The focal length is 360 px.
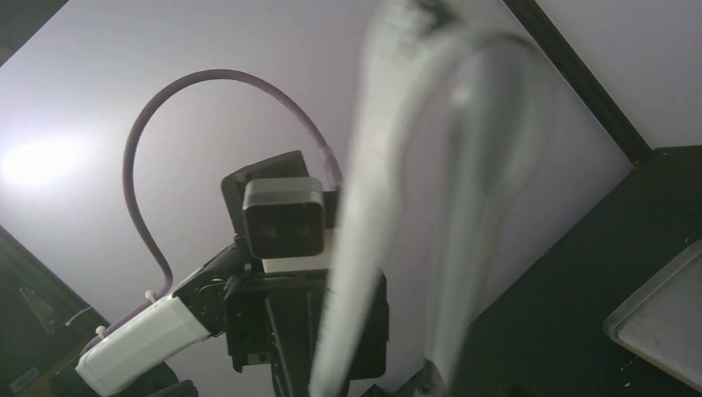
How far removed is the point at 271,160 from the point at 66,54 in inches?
23.84

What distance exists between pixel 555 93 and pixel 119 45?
83.4 centimetres

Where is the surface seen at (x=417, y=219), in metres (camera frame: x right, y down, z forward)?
(0.141, 0.040, 0.716)

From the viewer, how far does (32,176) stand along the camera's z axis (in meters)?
0.647

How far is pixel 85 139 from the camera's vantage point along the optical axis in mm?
648

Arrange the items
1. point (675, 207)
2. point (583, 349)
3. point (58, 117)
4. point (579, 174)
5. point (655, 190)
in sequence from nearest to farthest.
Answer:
point (583, 349), point (675, 207), point (655, 190), point (58, 117), point (579, 174)

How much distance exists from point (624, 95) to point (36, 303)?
1221 millimetres

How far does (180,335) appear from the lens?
33.7 cm

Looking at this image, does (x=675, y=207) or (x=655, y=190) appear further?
(x=655, y=190)

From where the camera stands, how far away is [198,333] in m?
0.330

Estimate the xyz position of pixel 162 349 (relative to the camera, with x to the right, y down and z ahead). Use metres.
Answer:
(-0.182, 0.148, 0.350)

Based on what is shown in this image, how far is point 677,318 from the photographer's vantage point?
1.323 feet

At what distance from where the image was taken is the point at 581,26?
63.1 centimetres

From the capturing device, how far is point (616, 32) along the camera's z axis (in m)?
0.589

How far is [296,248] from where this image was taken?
202 millimetres

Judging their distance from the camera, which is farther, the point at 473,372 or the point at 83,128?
the point at 83,128

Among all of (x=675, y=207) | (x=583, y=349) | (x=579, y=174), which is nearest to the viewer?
(x=583, y=349)

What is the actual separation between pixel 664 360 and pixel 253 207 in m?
0.467

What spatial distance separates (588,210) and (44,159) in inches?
41.94

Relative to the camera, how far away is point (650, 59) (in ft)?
1.897

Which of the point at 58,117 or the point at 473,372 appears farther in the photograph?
the point at 58,117

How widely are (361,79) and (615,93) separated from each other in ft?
1.608

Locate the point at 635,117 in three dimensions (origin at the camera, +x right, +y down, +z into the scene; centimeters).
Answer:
(55.8, -15.9, 68.6)
